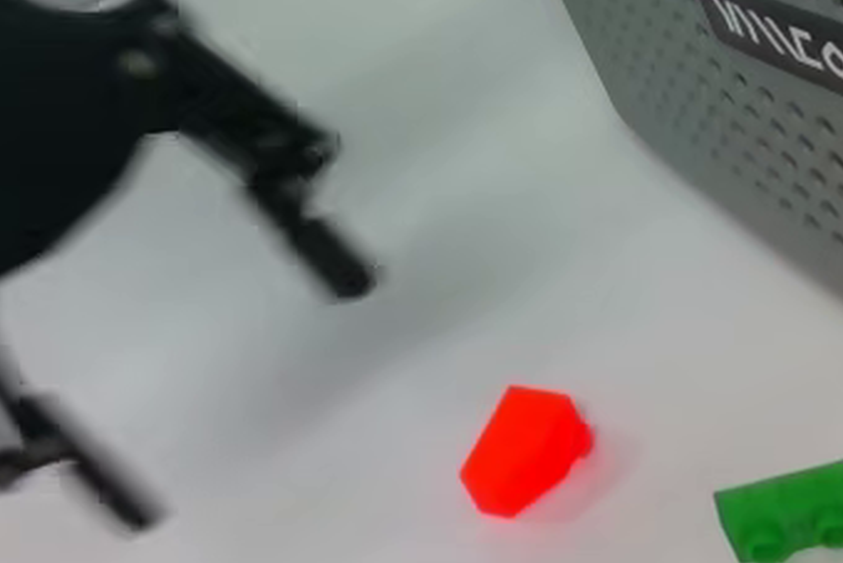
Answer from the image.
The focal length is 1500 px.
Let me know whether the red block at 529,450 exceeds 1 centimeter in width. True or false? True
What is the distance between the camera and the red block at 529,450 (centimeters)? The red block at 529,450 lies at roughly 39.0 centimeters from the camera.
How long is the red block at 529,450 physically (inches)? The length of the red block at 529,450 is about 1.5 inches.
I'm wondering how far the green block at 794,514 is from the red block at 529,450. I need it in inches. The estimated distance from the green block at 794,514 to the red block at 529,450 is 2.8 inches.
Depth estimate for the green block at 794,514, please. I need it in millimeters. The distance from the camera to the green block at 794,514 is 342 millimeters.
